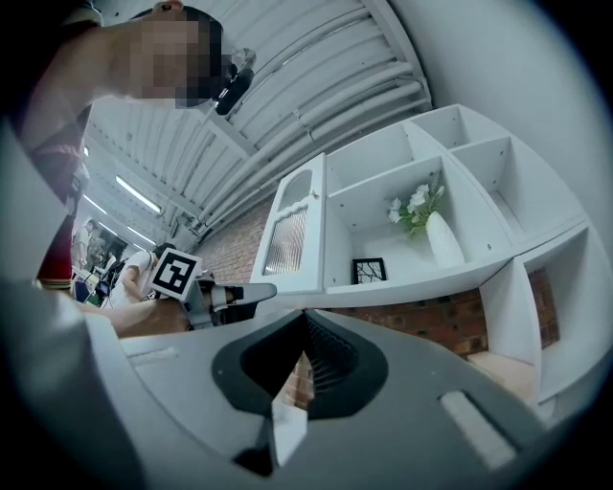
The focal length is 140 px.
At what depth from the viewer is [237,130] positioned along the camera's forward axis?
4.379ft

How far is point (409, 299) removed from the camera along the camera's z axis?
36.0 cm

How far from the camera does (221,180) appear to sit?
1.97m

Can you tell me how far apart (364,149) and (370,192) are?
31.3cm

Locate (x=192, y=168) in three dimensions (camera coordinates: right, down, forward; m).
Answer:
(-1.780, -1.123, 1.766)

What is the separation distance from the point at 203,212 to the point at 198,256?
1.17 metres

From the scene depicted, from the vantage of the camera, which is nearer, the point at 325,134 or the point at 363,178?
the point at 363,178

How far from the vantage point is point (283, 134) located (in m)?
1.08

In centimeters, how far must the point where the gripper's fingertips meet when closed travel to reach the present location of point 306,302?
40.1

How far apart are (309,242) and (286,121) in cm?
155.7

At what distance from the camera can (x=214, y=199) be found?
5.905 ft

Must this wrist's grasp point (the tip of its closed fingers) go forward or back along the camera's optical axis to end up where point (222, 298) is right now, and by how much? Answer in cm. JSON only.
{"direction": "forward", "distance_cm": 7.5}

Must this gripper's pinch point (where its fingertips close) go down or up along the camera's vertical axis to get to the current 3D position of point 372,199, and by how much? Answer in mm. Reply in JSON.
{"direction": "up", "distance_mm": 197}

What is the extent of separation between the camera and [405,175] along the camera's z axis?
14.54 inches

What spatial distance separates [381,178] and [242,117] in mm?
1709

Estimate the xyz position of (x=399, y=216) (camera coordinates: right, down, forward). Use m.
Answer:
(0.281, -0.074, 0.394)

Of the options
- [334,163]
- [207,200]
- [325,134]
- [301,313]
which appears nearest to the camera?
[301,313]

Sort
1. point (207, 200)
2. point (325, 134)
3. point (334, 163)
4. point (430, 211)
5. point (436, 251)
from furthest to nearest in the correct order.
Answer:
point (207, 200)
point (325, 134)
point (334, 163)
point (430, 211)
point (436, 251)

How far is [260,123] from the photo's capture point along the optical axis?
1293mm

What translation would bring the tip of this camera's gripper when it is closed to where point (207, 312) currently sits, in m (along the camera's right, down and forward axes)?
(-0.120, 0.038, 0.045)

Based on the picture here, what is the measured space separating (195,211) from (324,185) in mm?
3073

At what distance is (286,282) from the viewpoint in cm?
38.4

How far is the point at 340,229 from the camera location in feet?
1.72

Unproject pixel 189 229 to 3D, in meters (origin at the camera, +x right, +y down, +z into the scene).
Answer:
(-2.601, -0.260, 2.661)

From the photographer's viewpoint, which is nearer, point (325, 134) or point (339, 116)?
point (339, 116)

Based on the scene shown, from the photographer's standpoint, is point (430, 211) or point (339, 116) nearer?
point (430, 211)

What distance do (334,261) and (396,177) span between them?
0.32 m
